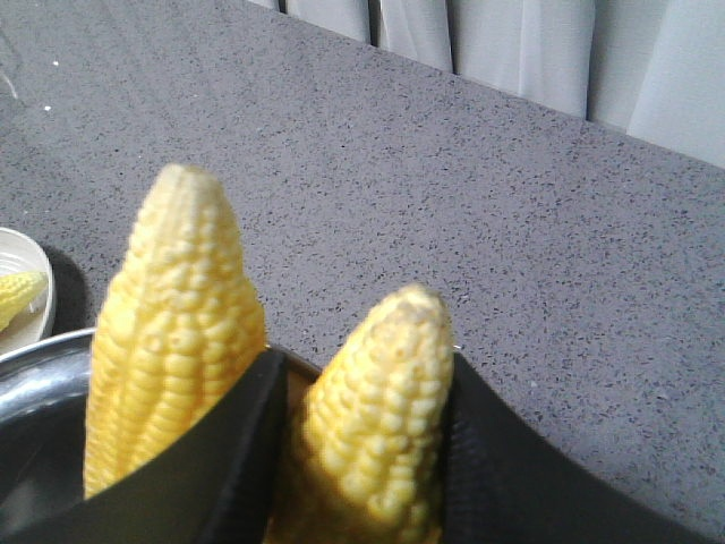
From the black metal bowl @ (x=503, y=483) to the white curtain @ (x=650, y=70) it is 34.4cm.
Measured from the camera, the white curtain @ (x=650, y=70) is 34.1cm away.
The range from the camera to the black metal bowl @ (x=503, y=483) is 6.9cm.
